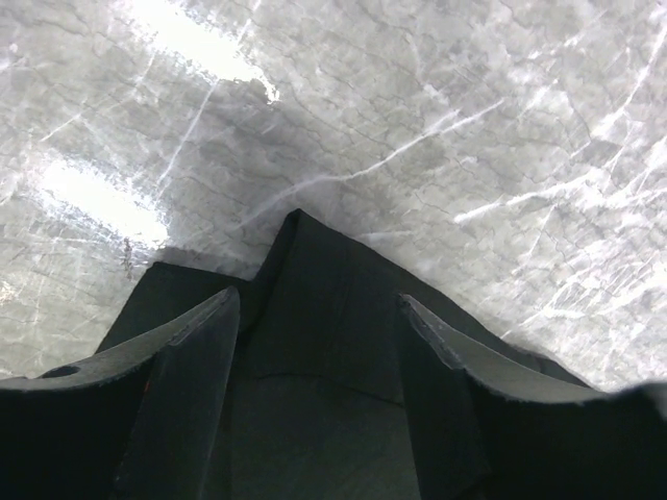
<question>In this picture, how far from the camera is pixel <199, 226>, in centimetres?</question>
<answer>around 16.9 cm</answer>
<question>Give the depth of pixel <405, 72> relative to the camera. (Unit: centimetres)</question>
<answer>around 16.9 cm</answer>
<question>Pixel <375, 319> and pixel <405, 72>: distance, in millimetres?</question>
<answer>around 107 mm</answer>
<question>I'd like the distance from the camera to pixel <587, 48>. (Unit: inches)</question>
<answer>around 7.2 in</answer>
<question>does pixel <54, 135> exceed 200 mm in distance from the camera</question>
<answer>nope</answer>
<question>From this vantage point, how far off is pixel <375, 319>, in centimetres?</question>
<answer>around 18.4 cm</answer>
